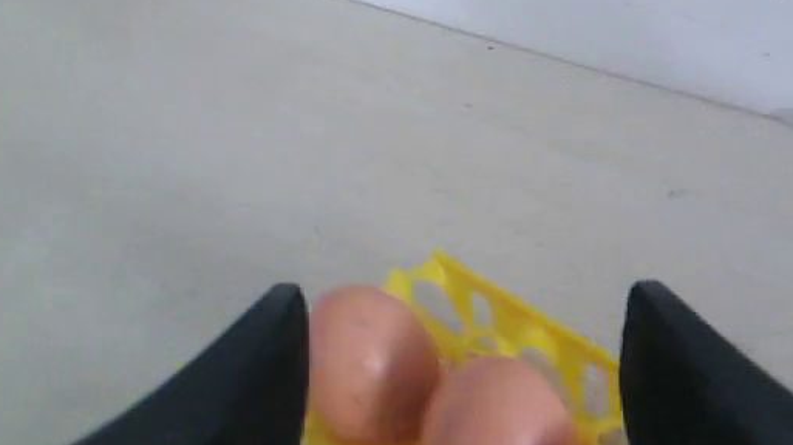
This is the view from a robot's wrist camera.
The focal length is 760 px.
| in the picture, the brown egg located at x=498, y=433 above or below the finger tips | Below. |
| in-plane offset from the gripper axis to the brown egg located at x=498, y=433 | Right: 1 centimetre and down: 7 centimetres. |
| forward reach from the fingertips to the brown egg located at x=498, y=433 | 5 centimetres. |
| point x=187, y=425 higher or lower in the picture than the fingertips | Lower. |
